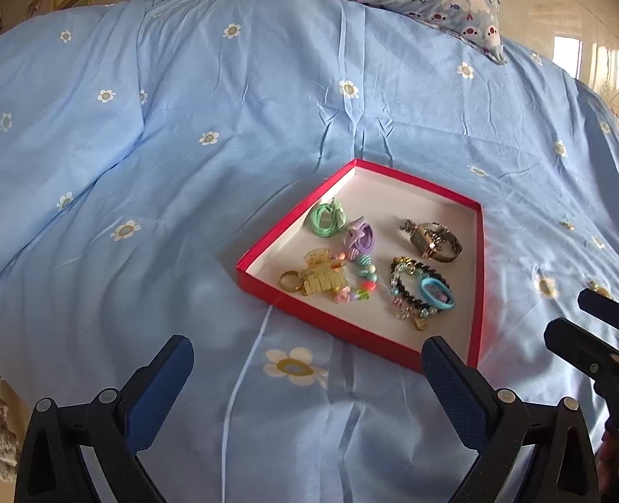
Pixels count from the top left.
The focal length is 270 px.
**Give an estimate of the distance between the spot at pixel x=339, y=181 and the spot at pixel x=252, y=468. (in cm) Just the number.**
34.9

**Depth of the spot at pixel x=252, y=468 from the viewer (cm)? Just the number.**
10.7

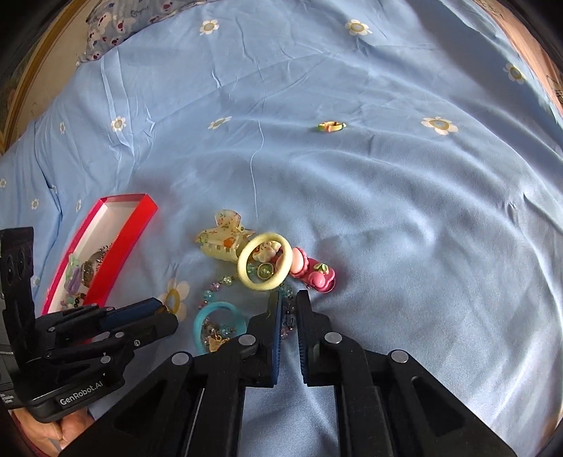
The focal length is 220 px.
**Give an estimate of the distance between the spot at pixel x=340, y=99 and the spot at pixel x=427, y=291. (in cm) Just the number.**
28.1

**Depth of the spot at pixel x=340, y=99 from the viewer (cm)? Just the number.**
26.6

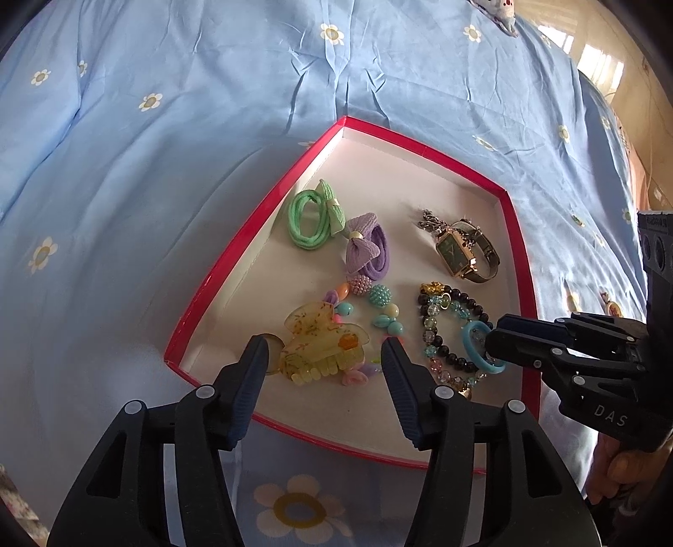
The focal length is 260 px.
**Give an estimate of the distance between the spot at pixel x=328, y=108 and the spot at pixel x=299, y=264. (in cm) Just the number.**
29.7

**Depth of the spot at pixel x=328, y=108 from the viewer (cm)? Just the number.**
33.1

